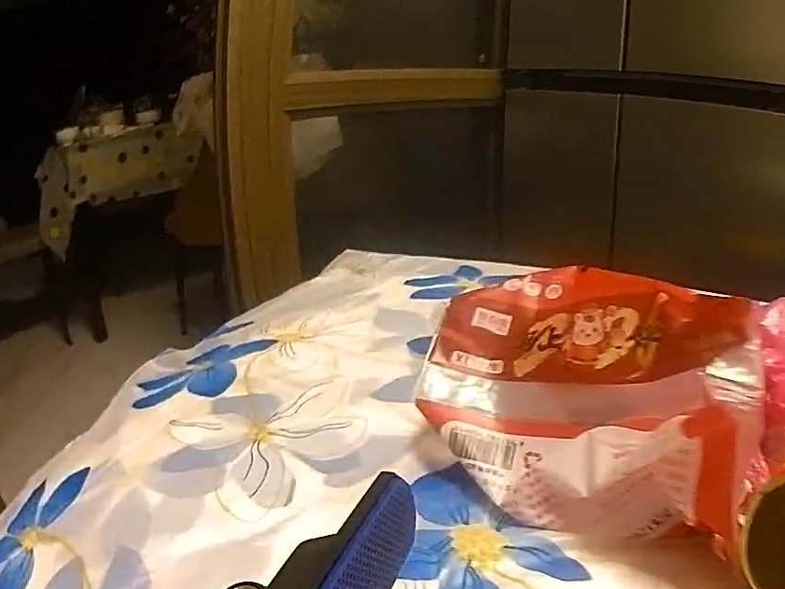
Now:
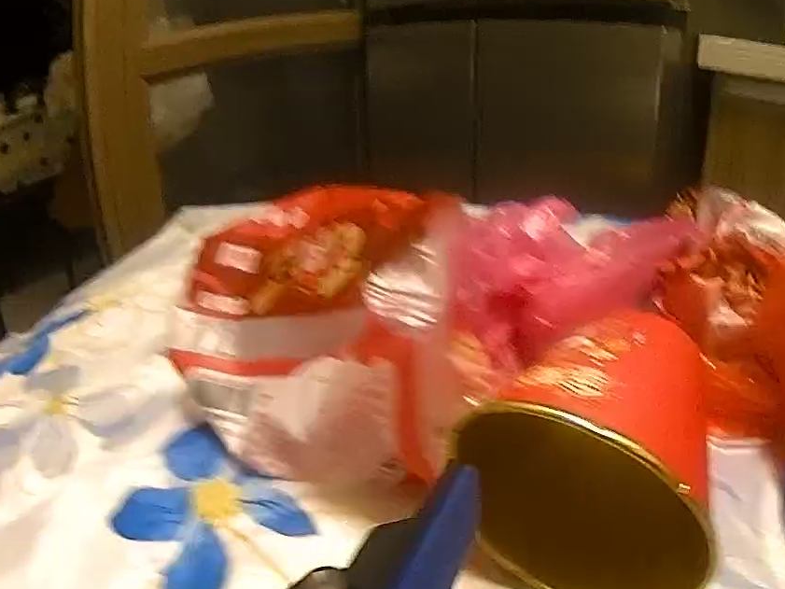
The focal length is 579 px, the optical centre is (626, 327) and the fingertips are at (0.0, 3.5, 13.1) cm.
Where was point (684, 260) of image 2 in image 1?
out of view
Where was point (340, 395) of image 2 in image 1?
[641, 463]
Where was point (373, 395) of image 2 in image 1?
[673, 464]
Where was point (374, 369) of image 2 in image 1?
[686, 443]
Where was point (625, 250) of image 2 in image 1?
out of view
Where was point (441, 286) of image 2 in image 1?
[760, 377]
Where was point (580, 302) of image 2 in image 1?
out of view
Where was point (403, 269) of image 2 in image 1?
[730, 361]
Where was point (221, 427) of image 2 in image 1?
[481, 478]
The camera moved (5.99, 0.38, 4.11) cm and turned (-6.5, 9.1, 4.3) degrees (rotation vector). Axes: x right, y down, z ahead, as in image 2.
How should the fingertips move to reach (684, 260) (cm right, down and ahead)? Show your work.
In image 1: out of view, so can't triangulate
Depth ≈ 24.1 cm
Right of the camera = (x − centre x) × depth / focal length = (684 − 626) × 24.1 / 579 = 2.4 cm
Down from the camera = (y − centre y) × depth / focal length = (260 − 327) × 24.1 / 579 = -2.8 cm
From the fingertips = (right, down, depth) − fingertips = (2.4, -2.8, 24.1) − (0.0, 3.5, 13.1) = (2.4, -6.3, 11.0) cm
If I closed now, would that point be between the fingertips? no
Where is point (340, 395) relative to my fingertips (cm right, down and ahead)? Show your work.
In image 1: (641, 463)
Lens distortion: too large to triangulate
Depth ≈ 15.2 cm
Right of the camera ≈ -8.3 cm
Down from the camera ≈ 2.0 cm
From the fingertips = (right, down, depth) − fingertips = (-8.3, 2.0, 15.2) − (0.0, 3.5, 13.1) = (-8.3, -1.5, 2.1) cm
If I closed now, would that point be between the fingertips? no
